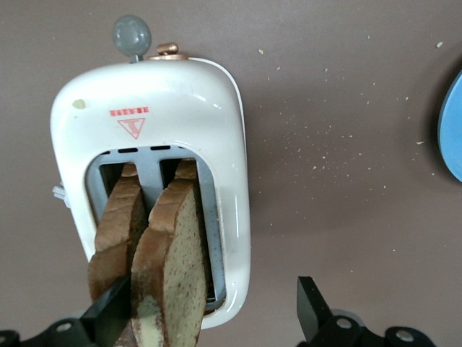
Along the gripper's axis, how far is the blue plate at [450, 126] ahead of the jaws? Something like 17.5 centimetres.
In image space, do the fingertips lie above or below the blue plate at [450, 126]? The fingertips appear below the blue plate at [450, 126] in the photo.
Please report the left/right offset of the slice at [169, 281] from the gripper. 2.4 centimetres left.
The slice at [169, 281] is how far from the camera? Maybe 14.8 centimetres.
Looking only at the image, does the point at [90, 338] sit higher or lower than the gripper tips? In the image, the point at [90, 338] appears lower than the gripper tips.
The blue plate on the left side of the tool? no
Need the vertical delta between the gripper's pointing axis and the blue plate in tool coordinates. About 10.7 centimetres up.
